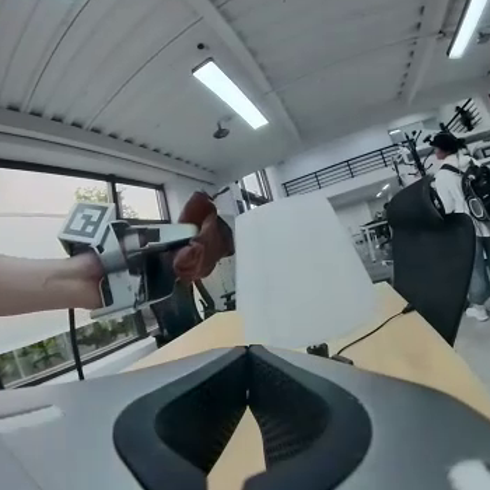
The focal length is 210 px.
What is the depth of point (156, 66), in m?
1.492
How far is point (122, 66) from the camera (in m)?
1.355
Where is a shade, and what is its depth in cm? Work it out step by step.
Position in the image: (305, 291)
Edges: (281, 201), (317, 344)
Size in pixels = sqrt((317 - 281)**2 + (344 - 201)**2) = 147 px
Physical size ~ 16.8 cm
Depth = focal length * physical size / size in pixels = 210 * 16.8 / 147 = 24.0 cm
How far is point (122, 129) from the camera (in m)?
2.156
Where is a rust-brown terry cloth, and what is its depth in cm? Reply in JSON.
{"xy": [196, 261], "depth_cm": 27.3}
